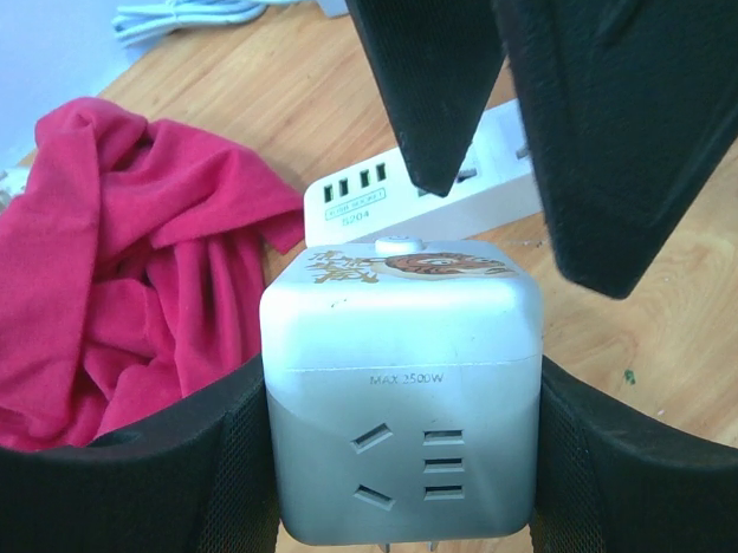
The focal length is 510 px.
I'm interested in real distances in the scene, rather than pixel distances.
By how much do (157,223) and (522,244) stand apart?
191 millimetres

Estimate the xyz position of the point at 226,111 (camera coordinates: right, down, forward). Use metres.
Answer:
(-0.113, -0.132, 0.420)

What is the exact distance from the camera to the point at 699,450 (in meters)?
0.065

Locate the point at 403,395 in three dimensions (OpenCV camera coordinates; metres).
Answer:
(0.007, 0.023, 0.097)

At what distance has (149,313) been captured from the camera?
0.270 m

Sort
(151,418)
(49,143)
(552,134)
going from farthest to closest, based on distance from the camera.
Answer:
(49,143), (151,418), (552,134)

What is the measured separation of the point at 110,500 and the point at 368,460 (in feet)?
0.169

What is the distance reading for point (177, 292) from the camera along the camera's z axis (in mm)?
272

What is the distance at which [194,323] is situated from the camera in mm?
246

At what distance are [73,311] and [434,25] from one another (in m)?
0.226

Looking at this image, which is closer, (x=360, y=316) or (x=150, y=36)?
(x=360, y=316)

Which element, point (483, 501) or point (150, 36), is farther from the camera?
point (150, 36)

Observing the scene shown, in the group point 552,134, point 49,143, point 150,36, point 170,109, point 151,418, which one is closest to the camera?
point 552,134

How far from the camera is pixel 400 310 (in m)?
0.094

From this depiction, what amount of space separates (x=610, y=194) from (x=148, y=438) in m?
0.074

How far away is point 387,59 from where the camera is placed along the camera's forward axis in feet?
0.478

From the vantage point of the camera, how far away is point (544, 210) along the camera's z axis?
0.069 metres

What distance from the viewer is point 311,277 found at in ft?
0.341

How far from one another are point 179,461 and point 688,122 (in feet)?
0.268

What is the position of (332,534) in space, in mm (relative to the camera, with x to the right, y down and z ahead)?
(-7, 53, 104)

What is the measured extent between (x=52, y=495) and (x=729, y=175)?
0.258 meters

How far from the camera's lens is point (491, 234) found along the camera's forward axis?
254mm
